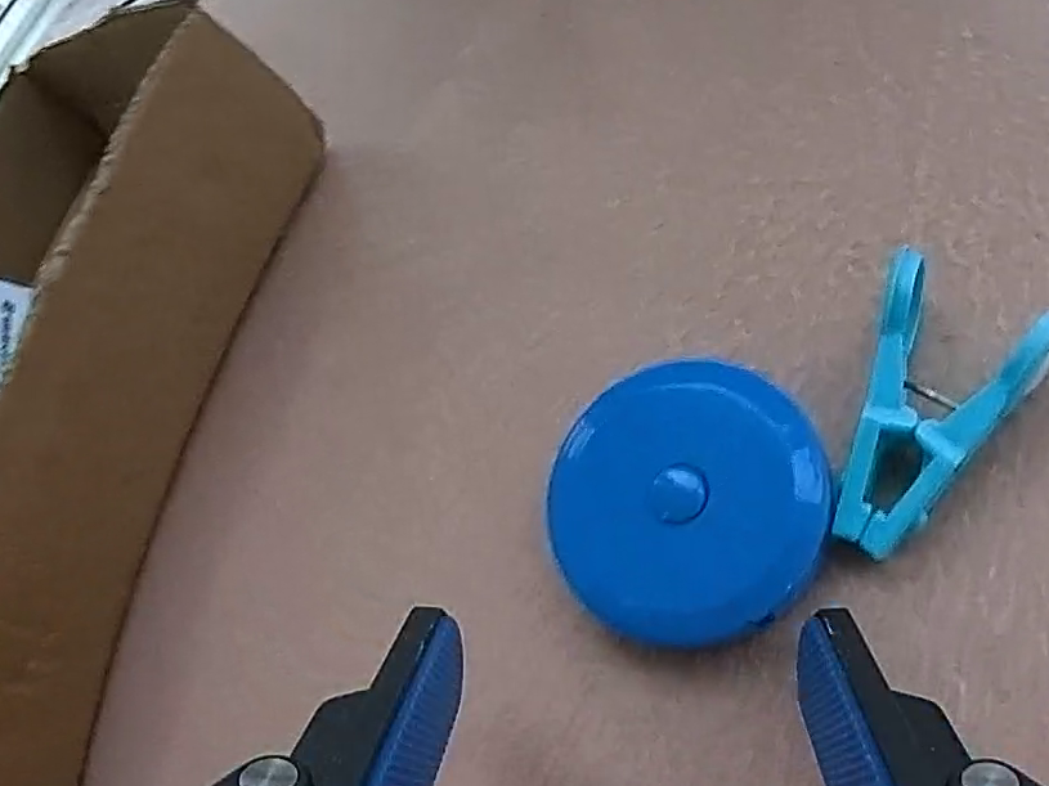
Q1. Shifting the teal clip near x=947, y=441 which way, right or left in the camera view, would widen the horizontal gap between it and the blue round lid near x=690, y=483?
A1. right

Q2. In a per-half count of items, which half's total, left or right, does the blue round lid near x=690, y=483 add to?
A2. right

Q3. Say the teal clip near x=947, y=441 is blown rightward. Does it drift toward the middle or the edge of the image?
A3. the edge

